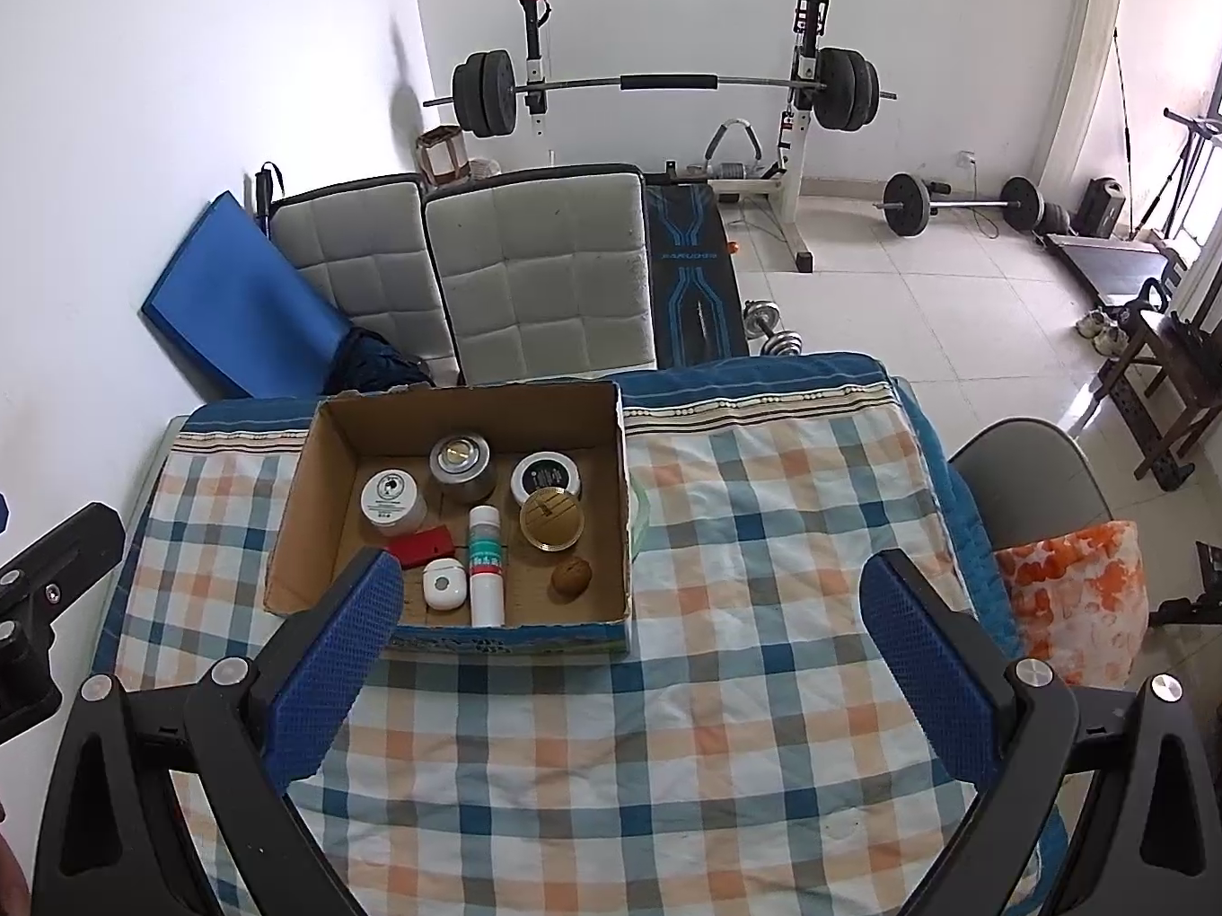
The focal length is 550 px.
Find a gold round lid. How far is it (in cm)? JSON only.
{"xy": [551, 519], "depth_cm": 53.3}
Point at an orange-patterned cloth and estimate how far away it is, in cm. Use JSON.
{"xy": [1075, 588], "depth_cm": 41.4}
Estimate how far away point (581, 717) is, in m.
0.440
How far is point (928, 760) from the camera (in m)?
0.379
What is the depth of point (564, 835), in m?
0.363
